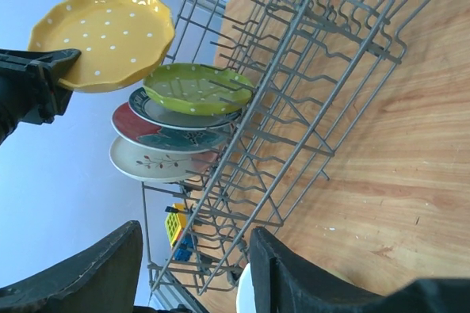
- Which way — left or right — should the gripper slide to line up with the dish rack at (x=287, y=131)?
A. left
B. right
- B
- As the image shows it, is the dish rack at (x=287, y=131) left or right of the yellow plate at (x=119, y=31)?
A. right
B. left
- A
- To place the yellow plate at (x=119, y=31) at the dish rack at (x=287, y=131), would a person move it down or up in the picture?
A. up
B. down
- B
